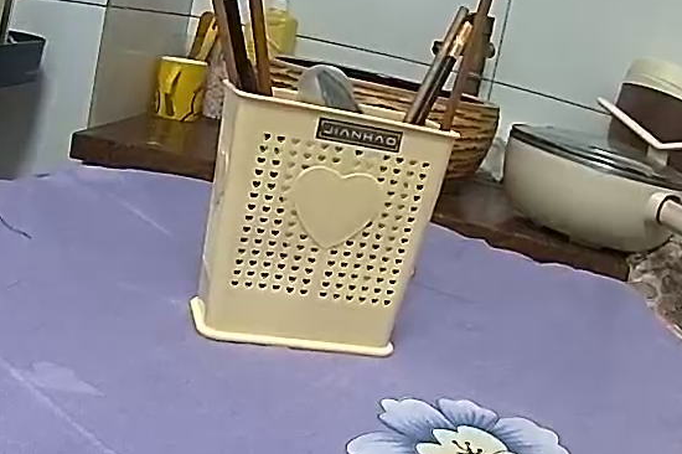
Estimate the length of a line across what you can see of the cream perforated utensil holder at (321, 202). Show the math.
Actual size ~ 13.7 cm
Edge pixels: (209, 209), (417, 253)
Size in pixels = sqrt((417 - 209)**2 + (253 - 209)**2) = 213 px
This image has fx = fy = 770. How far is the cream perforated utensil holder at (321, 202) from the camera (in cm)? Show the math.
Distance from the camera = focal length * actual size / size in pixels = 770 * 13.7 / 213 = 49.5 cm
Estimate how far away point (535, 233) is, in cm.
98.9
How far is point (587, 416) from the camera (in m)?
0.457
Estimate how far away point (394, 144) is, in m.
0.452
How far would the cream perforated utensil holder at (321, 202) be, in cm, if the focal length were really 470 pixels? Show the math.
Distance from the camera = focal length * actual size / size in pixels = 470 * 13.7 / 213 = 30.2 cm
